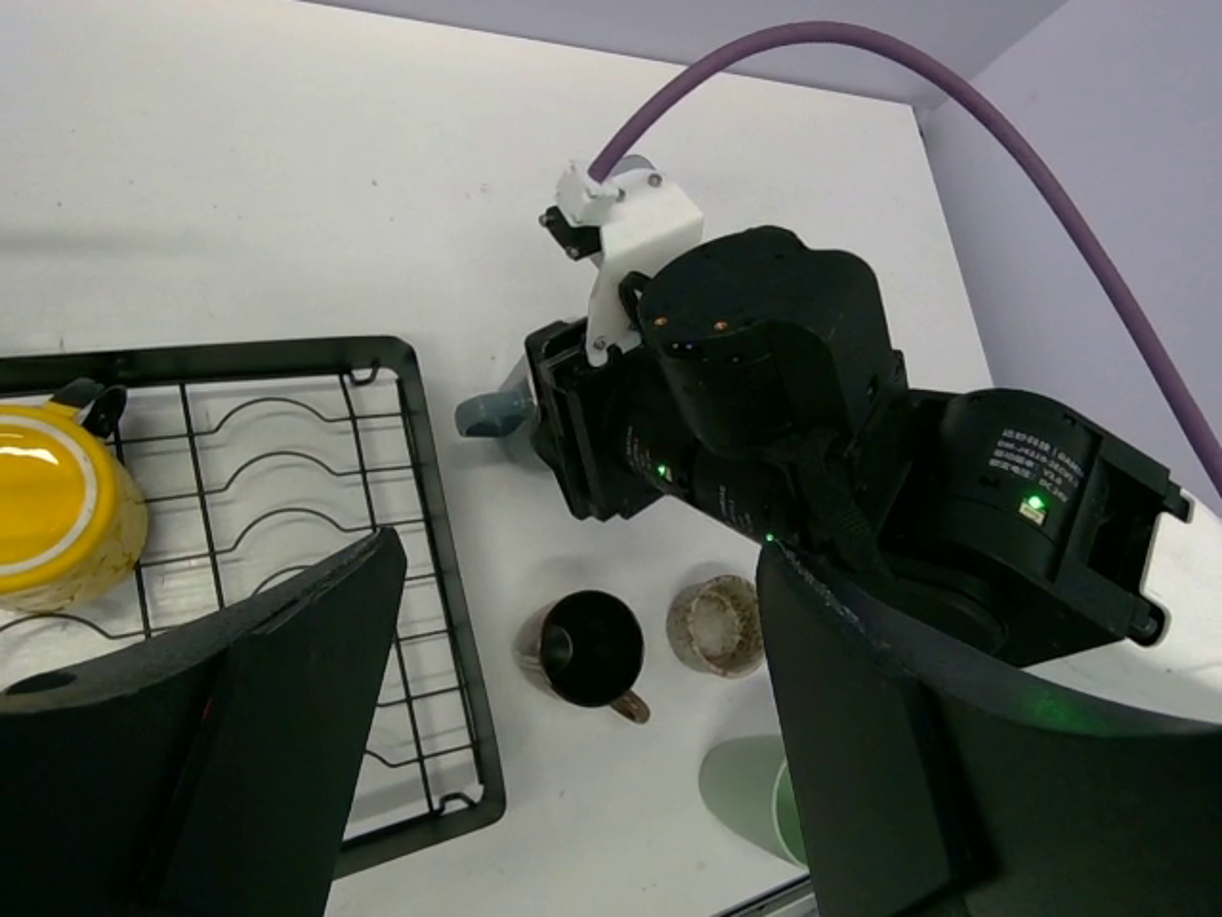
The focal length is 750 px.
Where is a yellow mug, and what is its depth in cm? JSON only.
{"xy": [73, 516], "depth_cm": 32.1}
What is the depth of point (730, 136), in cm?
70.5
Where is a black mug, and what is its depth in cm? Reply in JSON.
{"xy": [583, 644], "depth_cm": 49.0}
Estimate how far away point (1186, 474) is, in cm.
66.7
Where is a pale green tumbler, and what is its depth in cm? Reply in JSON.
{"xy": [745, 772], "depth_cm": 48.2}
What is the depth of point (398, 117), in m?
0.559
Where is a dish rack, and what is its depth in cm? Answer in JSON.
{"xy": [270, 453], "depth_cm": 45.7}
